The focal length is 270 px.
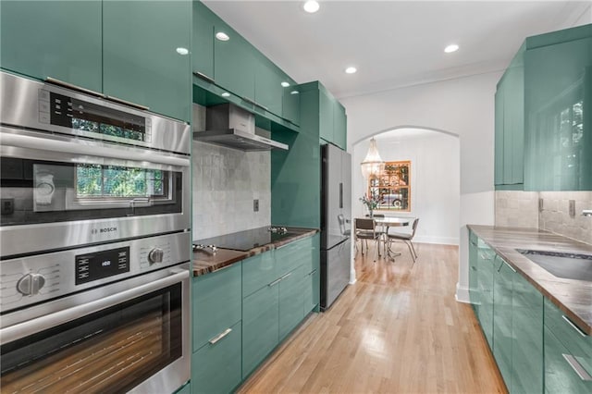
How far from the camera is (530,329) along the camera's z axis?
1.31 m

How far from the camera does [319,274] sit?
117 inches

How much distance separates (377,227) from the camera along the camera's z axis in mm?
7332

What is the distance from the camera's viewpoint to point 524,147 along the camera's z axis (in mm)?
2090

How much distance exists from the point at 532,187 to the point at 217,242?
2433mm

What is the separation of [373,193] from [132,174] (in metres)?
7.18

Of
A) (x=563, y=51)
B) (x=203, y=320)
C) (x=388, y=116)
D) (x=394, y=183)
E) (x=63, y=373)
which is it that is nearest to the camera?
(x=63, y=373)

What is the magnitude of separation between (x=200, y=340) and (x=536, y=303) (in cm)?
166

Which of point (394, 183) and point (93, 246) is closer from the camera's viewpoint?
point (93, 246)

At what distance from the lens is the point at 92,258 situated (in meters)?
0.95

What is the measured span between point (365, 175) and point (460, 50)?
2.97 m

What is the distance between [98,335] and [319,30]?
8.71 ft

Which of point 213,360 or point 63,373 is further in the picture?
point 213,360

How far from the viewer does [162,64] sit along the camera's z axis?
1204mm

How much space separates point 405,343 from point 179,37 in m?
2.77

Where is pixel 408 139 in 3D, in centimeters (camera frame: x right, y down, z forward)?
(300, -154, 718)

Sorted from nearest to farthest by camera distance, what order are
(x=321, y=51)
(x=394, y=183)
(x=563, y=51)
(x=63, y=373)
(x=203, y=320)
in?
(x=63, y=373), (x=203, y=320), (x=563, y=51), (x=321, y=51), (x=394, y=183)

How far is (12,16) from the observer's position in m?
0.76

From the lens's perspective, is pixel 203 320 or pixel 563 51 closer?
pixel 203 320

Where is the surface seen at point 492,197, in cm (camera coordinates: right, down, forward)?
(232, 1, 318)

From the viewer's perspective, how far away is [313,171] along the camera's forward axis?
114 inches

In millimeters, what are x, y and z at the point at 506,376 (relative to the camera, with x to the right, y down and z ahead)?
(1335, 1141, 1706)

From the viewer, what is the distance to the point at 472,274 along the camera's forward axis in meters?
3.01
